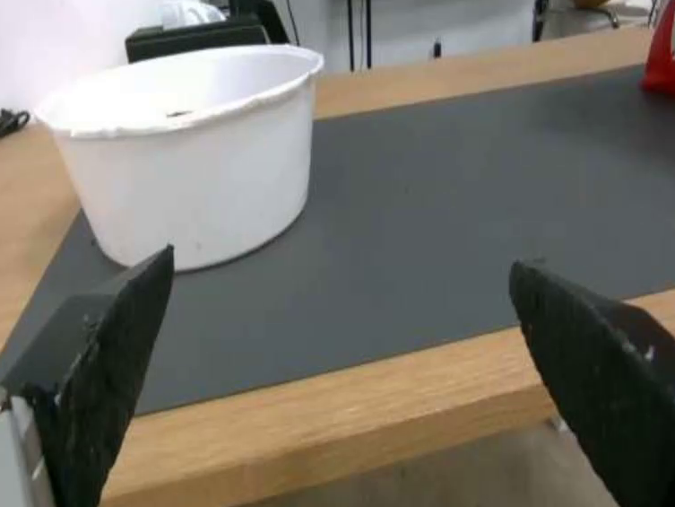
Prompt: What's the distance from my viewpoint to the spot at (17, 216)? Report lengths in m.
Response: 0.418 m

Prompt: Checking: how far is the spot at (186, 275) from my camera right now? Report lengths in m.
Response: 0.316 m

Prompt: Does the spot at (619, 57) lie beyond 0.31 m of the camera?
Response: yep

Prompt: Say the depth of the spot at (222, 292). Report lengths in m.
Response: 0.299 m

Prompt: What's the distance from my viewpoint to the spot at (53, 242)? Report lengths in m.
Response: 0.373 m

